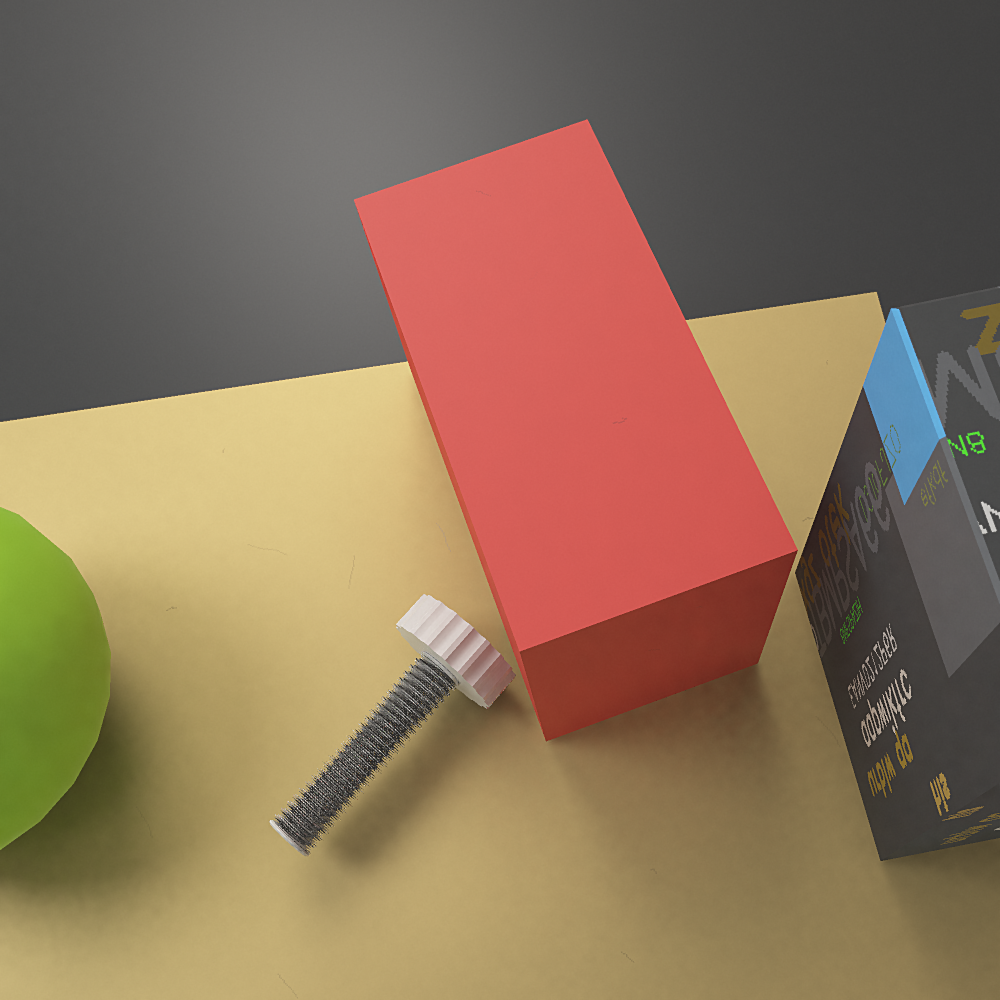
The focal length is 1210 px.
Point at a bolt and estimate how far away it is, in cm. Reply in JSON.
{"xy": [411, 700], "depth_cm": 27.1}
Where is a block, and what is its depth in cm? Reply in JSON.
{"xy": [579, 429], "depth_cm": 23.2}
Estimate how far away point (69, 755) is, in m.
0.256
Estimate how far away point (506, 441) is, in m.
0.232
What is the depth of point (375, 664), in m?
0.295
